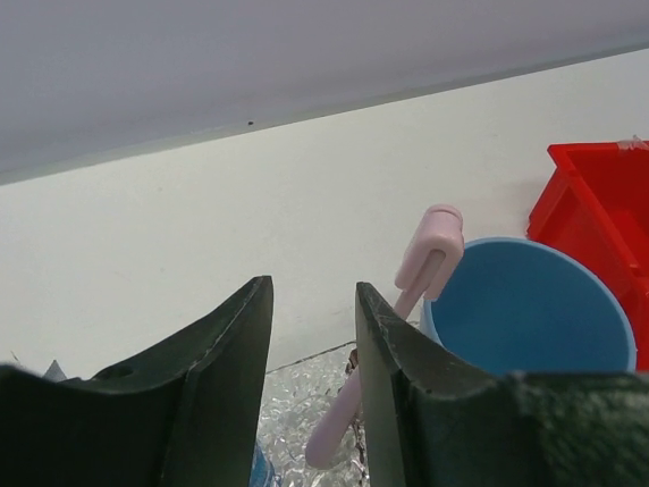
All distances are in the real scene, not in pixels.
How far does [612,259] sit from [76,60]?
462 mm

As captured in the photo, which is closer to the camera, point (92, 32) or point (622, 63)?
point (92, 32)

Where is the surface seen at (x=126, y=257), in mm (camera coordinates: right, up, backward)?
(-162, -11, -365)

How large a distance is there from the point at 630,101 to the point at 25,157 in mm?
681

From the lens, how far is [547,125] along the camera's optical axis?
0.493 m

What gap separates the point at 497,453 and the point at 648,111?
62.9 centimetres

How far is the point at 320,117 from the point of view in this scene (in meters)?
0.487

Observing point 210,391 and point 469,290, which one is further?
point 469,290

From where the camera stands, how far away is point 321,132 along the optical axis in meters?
0.472

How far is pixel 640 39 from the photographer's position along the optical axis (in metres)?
0.651

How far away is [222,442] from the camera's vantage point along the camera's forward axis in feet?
0.276

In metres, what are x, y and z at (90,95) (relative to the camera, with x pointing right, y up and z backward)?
(-0.226, 0.142, -0.426)

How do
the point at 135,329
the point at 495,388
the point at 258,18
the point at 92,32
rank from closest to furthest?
the point at 495,388, the point at 135,329, the point at 92,32, the point at 258,18

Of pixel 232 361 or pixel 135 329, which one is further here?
pixel 135 329

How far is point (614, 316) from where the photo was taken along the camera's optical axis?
0.192m

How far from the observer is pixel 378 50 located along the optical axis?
1.659 feet

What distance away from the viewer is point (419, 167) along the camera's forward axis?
44.4 cm

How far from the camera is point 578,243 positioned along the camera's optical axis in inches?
12.96

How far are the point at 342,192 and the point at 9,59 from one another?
310 millimetres

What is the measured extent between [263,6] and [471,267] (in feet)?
1.109

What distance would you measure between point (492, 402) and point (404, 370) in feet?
0.133

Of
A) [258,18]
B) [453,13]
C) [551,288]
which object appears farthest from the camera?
[453,13]

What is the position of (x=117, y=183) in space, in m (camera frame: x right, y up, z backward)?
(-0.194, 0.056, -0.417)
